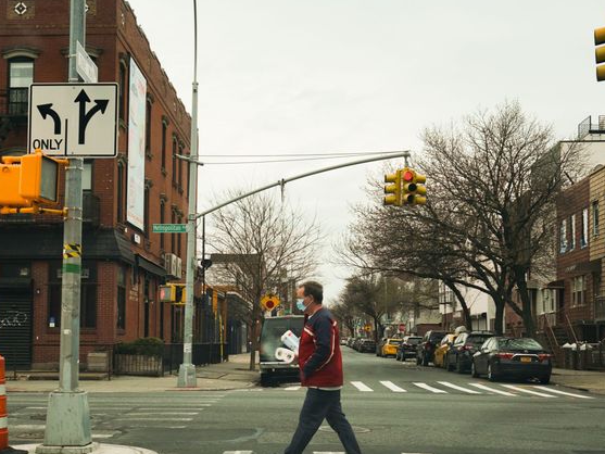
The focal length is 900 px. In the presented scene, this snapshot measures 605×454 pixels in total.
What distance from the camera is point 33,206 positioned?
9.45 m

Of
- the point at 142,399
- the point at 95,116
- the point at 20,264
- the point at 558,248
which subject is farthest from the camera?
the point at 558,248

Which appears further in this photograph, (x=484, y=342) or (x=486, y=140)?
(x=486, y=140)

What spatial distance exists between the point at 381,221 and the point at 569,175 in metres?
11.0

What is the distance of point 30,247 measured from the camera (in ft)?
96.0

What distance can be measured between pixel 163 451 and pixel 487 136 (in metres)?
29.3

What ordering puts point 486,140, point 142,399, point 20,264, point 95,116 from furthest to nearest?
point 486,140, point 20,264, point 142,399, point 95,116

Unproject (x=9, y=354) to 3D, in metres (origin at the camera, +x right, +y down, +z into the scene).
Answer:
(-9.62, 4.19, 29.09)

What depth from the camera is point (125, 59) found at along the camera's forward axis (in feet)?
104

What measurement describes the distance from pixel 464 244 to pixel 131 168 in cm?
1467

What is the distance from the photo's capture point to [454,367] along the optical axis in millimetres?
36574

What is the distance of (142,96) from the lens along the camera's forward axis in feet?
115

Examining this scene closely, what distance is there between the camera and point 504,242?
125ft

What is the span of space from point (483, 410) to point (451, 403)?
149 centimetres

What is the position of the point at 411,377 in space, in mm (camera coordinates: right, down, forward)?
(3719, 5158, 30888)

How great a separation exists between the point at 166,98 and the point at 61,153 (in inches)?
1274

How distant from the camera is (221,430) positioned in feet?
42.2

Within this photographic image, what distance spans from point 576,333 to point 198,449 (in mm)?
35683

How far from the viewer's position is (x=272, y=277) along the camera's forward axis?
1888 inches

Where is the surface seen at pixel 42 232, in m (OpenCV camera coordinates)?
(-8.60, 0.20, 29.38)

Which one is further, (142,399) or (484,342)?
(484,342)

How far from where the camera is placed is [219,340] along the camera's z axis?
169ft

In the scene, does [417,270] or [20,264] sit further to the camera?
[417,270]
